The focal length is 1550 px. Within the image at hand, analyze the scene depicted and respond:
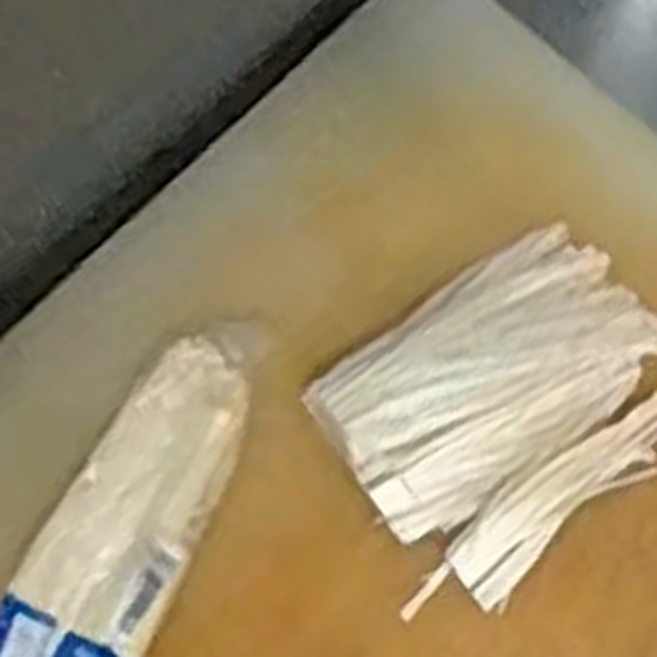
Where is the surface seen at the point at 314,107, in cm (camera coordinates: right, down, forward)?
(-0.6, -9.2, 64.4)

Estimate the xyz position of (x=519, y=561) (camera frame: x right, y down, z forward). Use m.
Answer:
(0.072, 0.087, 0.583)

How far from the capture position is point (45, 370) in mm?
639

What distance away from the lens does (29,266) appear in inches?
25.60

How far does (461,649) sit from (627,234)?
18.2 centimetres

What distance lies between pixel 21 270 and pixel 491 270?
19.5 cm

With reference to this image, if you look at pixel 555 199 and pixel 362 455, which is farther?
pixel 555 199

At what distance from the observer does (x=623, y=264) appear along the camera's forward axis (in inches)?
24.91

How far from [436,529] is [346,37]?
21.2cm

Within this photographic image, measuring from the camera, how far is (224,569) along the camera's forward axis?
1.918ft

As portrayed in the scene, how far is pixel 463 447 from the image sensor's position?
58.3cm

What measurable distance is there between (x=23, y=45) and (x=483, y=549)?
250mm

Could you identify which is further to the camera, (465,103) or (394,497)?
(465,103)

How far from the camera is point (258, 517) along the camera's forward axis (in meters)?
0.588

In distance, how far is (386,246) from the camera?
0.645 metres

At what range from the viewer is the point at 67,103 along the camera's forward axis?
0.600m

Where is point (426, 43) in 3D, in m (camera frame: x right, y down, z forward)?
(0.041, -0.119, 0.641)

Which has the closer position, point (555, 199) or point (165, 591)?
point (165, 591)

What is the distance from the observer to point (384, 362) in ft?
1.897

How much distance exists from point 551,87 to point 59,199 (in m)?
0.206

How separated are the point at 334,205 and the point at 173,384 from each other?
0.106m
